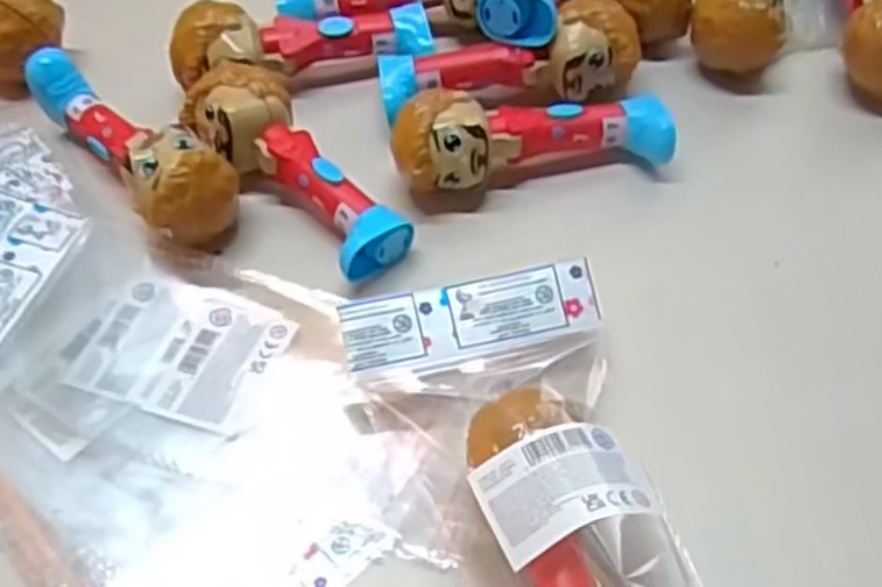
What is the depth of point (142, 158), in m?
0.40
